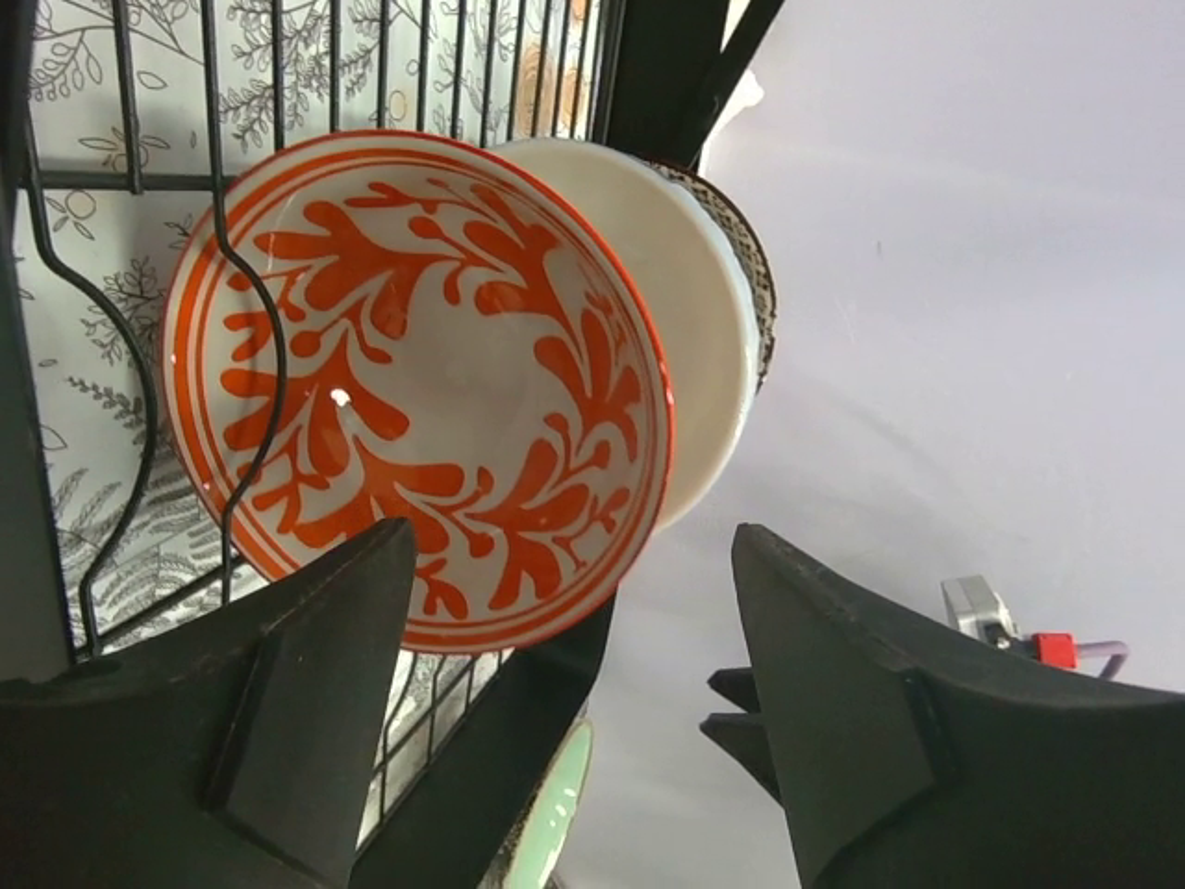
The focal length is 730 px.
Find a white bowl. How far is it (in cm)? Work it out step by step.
Position in the image: (702, 315)
Endpoints: (593, 145), (725, 467)
Size in pixels = sqrt((725 - 593)**2 + (467 - 145)**2) = 348 px
True size ~ 8.9 cm
Depth = focal length * true size / size in pixels = 730 * 8.9 / 348 = 18.7 cm
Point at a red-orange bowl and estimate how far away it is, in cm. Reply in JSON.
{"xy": [417, 389], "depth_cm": 18.0}
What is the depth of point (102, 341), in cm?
15.4
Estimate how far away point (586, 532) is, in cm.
16.1
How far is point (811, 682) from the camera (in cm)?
10.2
